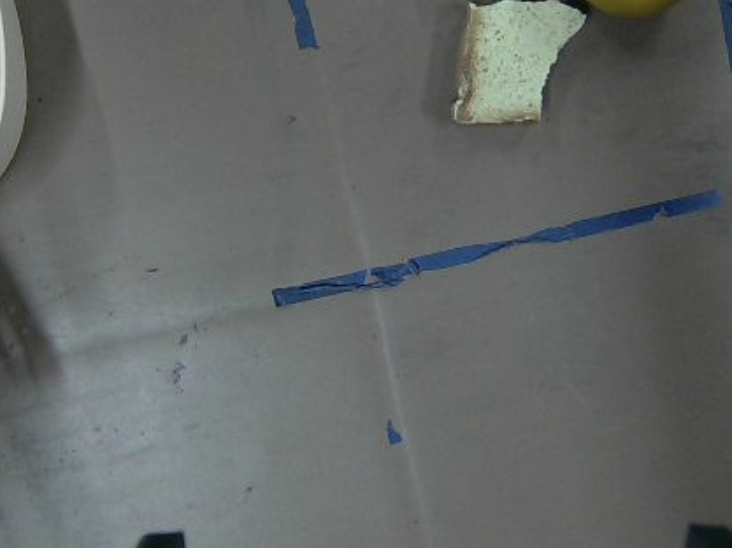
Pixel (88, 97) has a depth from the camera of 45.7 cm.
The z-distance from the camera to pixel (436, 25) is 45.5 cm.
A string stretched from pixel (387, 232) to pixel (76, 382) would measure 20.2 cm.
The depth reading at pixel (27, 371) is 48.0 cm.
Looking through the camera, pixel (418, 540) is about 49.9 cm away.
